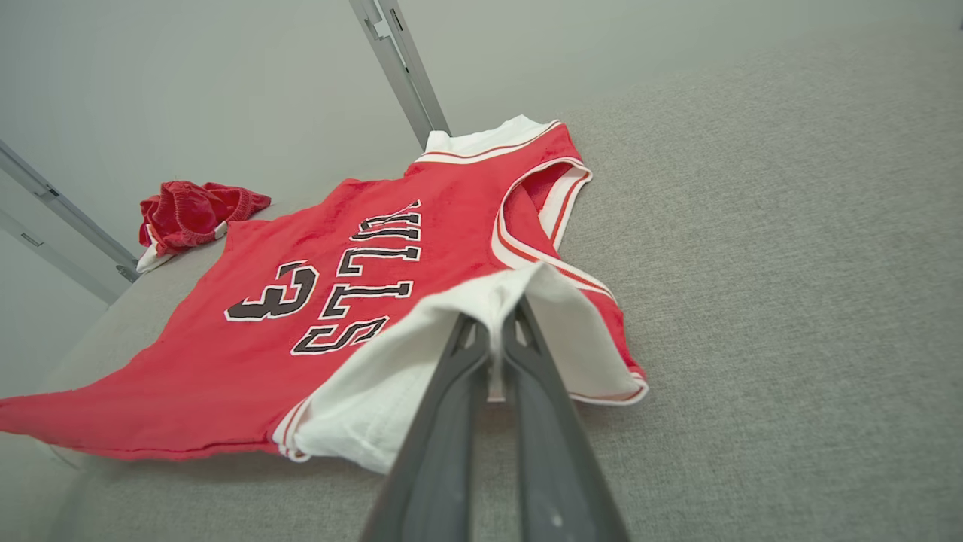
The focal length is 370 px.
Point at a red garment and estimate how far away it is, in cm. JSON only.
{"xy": [192, 208], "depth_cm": 47.0}
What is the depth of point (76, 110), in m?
0.760
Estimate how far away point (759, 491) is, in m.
0.137
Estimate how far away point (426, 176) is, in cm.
36.1
